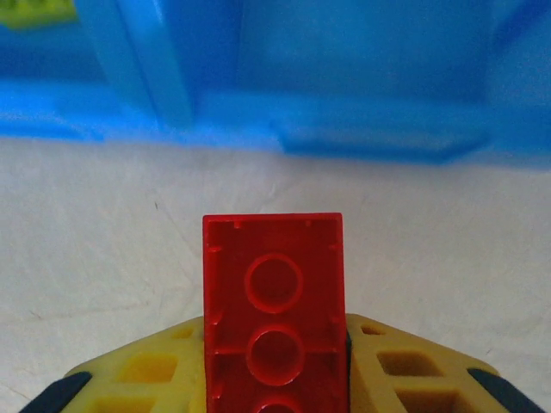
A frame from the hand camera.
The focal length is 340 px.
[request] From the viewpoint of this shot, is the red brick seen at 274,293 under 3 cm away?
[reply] no
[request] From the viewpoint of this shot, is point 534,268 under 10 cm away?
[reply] no
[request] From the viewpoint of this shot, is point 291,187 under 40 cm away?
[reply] yes
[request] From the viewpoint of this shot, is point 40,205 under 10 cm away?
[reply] no
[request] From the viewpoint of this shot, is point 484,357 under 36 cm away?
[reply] yes
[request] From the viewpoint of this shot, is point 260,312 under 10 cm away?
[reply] yes
